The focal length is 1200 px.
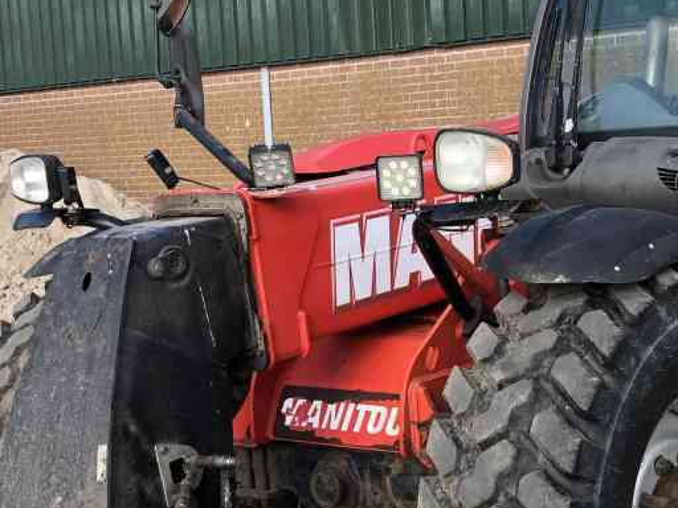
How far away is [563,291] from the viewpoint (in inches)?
120

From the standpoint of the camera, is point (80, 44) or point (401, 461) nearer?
point (401, 461)

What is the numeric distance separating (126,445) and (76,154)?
13334 mm

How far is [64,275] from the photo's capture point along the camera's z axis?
315cm

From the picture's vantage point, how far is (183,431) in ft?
9.86

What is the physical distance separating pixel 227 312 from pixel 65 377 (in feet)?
1.55

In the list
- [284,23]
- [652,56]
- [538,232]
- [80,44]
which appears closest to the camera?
[538,232]

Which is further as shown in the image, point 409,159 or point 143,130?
point 143,130

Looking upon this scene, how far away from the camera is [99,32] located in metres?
15.2

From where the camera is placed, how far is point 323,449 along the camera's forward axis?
3.72m

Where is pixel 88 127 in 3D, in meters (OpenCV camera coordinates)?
(-3.08, -1.57, 15.53)

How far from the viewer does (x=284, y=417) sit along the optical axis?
3.69 metres

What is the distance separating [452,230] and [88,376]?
140 centimetres

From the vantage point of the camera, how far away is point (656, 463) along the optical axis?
10.2ft

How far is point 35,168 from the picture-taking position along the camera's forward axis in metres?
3.48

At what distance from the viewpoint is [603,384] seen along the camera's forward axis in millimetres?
2818

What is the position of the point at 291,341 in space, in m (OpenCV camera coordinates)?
(-0.13, 0.25, 3.46)

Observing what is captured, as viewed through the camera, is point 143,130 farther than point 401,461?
Yes

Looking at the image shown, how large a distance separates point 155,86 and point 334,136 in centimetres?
318

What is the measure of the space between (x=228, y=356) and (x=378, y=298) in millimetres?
677

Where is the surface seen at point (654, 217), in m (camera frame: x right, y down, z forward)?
(0.86, -0.10, 3.20)

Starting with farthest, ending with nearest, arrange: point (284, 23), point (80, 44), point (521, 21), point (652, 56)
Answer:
1. point (80, 44)
2. point (284, 23)
3. point (521, 21)
4. point (652, 56)

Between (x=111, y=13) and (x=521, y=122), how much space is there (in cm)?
1159
